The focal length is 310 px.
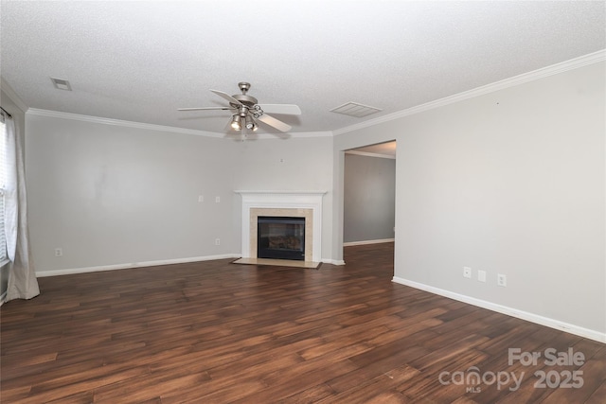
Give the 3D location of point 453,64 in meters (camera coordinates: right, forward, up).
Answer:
(1.41, 2.88, 1.29)

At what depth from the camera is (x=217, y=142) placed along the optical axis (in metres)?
5.99

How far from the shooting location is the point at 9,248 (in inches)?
144

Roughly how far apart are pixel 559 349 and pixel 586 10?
2.51 meters

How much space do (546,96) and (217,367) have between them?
149 inches

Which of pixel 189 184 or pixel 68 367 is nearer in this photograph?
pixel 68 367

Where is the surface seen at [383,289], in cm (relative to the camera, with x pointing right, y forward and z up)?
(107, 408, -117)

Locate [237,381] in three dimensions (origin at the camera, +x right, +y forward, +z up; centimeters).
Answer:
(-44, 203, -119)

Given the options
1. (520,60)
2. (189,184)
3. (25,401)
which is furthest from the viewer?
(189,184)

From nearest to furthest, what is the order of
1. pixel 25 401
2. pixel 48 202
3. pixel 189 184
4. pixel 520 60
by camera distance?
pixel 25 401
pixel 520 60
pixel 48 202
pixel 189 184

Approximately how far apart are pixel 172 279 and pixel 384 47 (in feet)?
13.4

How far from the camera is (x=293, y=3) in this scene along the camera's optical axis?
2.00 m

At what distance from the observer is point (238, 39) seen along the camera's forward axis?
96.3 inches

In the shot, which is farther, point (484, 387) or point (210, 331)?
point (210, 331)

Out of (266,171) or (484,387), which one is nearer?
(484,387)

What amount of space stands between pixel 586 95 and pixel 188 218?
224 inches

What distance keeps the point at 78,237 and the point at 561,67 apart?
6.52 metres

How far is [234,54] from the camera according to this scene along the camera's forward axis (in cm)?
270

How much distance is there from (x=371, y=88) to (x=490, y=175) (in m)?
1.64

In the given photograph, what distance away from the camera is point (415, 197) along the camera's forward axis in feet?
14.0

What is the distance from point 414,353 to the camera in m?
2.40

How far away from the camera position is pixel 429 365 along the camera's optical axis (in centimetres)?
223

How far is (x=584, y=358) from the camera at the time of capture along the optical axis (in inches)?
92.6
